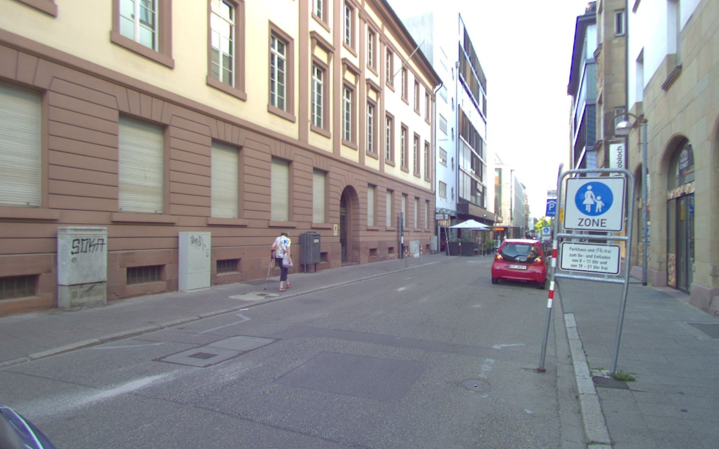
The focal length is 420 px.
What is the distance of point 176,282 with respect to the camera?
10.3 meters

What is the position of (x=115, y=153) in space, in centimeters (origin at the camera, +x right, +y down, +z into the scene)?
(-522, -147, 905)

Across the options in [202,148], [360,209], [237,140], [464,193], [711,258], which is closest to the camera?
[711,258]

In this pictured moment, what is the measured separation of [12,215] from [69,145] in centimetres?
167

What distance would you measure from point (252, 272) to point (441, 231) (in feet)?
82.2

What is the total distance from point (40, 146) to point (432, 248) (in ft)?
89.4

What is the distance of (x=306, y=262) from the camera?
604 inches

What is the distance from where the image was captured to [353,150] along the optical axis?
2000 centimetres

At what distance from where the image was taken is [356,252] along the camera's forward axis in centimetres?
2049

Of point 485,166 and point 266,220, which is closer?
point 266,220

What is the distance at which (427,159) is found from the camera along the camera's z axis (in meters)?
32.6

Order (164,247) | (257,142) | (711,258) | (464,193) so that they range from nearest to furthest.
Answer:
(711,258) → (164,247) → (257,142) → (464,193)

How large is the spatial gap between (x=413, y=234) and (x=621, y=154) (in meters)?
14.5

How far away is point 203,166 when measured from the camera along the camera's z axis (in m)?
11.3

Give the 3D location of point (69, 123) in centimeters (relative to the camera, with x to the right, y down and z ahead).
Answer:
(-558, -189, 818)

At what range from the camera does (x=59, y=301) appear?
7.87 meters

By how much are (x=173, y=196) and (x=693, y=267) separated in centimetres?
1237

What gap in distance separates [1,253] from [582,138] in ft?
122

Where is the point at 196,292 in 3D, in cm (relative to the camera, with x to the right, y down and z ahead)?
(-405, 164, 1042)

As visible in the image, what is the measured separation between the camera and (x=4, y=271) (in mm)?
7160

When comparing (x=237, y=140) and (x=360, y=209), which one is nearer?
(x=237, y=140)

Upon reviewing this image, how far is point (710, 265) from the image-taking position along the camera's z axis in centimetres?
771

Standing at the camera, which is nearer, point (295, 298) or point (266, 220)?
point (295, 298)
